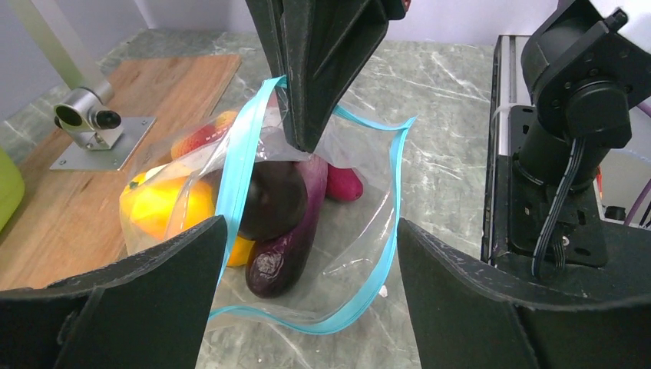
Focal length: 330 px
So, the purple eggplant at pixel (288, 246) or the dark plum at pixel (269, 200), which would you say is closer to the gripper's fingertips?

dark plum

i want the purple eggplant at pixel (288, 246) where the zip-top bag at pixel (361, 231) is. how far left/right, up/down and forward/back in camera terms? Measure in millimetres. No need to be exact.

right 62, up 3, forward 57

